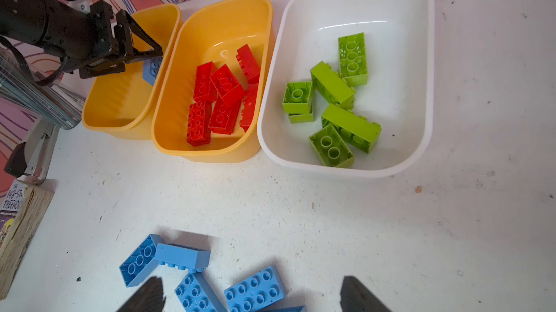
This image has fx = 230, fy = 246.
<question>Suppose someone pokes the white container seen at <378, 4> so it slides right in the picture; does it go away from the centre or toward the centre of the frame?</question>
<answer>away from the centre</answer>
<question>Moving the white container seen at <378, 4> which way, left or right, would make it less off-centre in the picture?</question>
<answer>left</answer>
